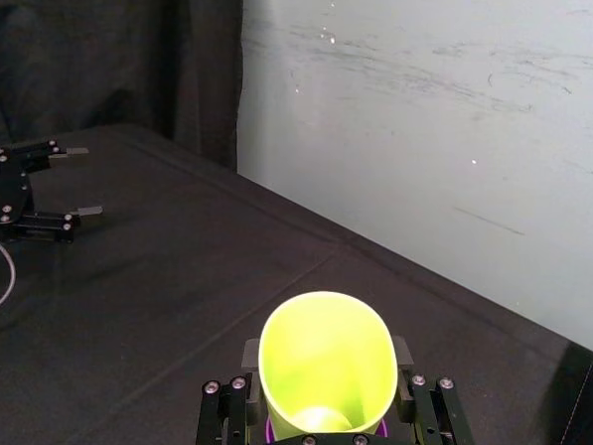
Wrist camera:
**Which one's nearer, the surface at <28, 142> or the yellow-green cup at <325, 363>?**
the yellow-green cup at <325, 363>

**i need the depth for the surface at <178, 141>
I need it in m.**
0.866 meters

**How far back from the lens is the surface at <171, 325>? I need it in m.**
0.362 meters

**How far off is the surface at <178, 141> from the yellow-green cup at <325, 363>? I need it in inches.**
30.6 inches

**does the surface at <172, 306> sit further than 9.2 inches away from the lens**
yes

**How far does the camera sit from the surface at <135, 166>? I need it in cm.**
64.1 centimeters

